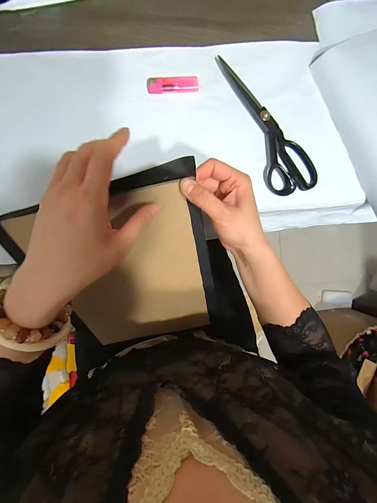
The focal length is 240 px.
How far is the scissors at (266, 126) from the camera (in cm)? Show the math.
Edges: (218, 54), (275, 194)
Physical size across the line of sight ~ 24.3 cm
Size in pixels = sqrt((275 - 218)**2 + (194 - 54)**2) = 151 px
Depth = focal length * physical size / size in pixels = 240 * 24.3 / 151 = 38.6 cm
